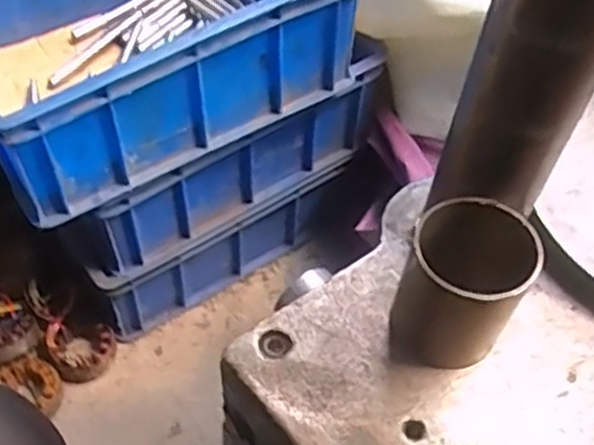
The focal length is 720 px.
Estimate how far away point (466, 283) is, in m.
0.40
